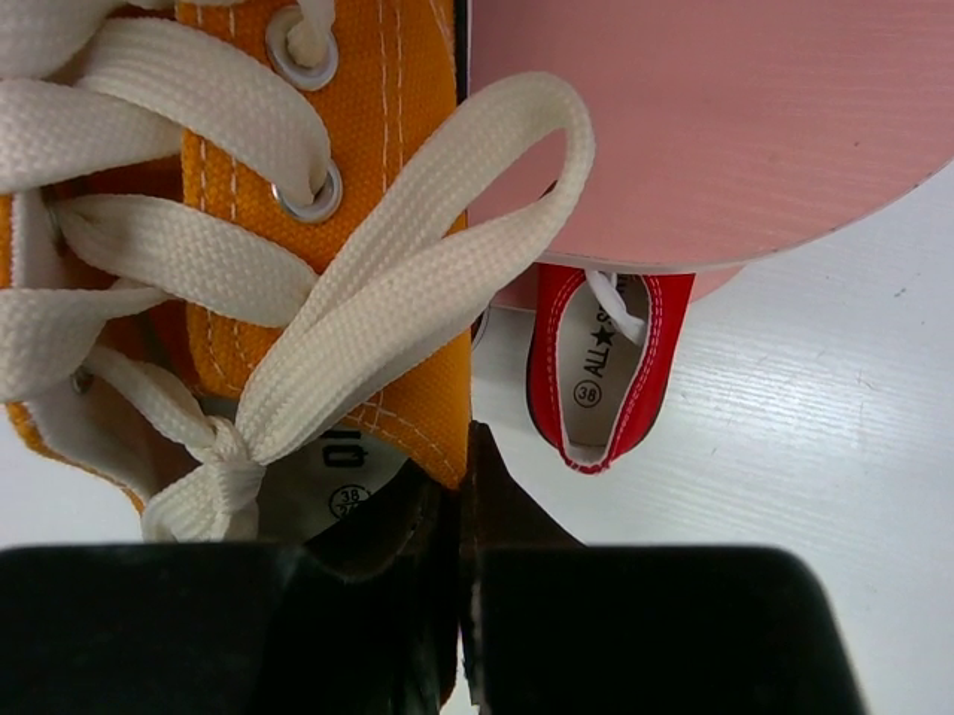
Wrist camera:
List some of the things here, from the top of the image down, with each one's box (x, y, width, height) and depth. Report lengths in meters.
pink round stool: [471, 0, 483, 292], 0.133 m
red canvas shoe: [528, 265, 167, 209], 0.248 m

